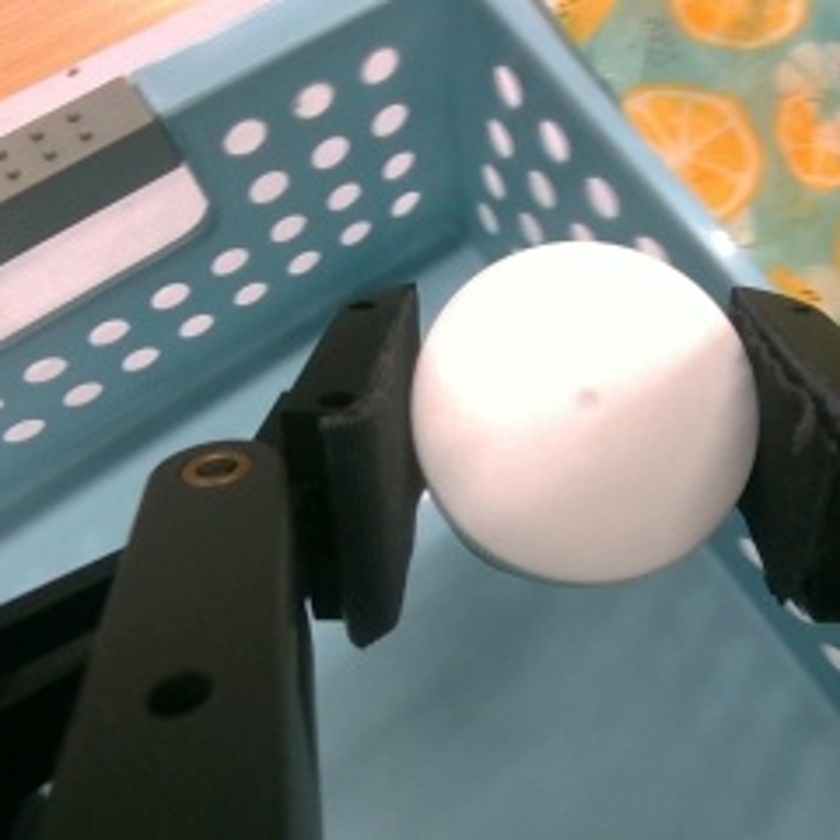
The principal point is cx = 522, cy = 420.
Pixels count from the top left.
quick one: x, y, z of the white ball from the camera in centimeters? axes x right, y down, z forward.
0.7, -0.2, 7.8
